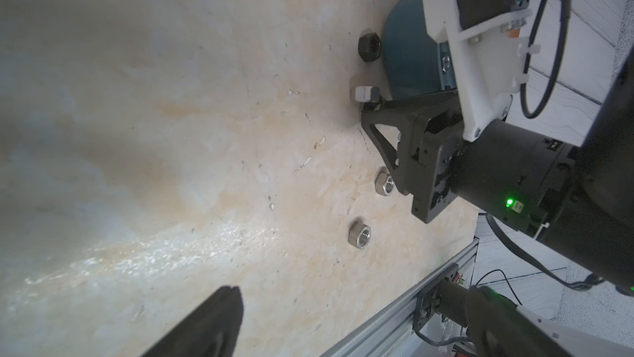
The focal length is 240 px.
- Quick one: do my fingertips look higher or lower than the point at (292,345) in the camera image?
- higher
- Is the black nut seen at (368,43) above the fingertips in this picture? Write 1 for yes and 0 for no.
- 1
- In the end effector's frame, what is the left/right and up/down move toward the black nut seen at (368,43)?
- right by 2.0 cm; up by 7.1 cm
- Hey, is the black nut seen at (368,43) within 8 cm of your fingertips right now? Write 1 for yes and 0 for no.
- 0
